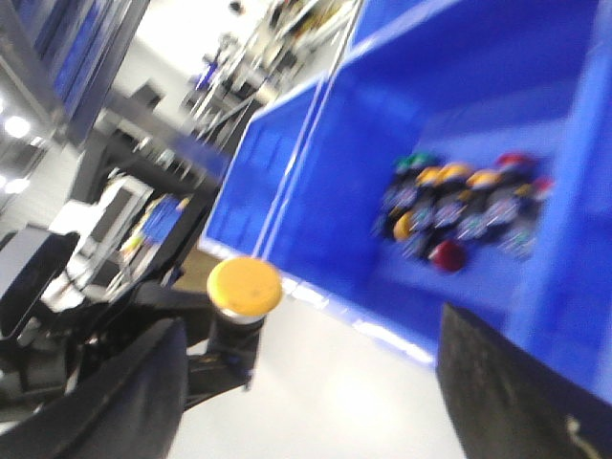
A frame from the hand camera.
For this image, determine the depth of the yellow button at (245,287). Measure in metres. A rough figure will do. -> 0.24 metres
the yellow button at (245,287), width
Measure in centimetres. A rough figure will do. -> 4 centimetres
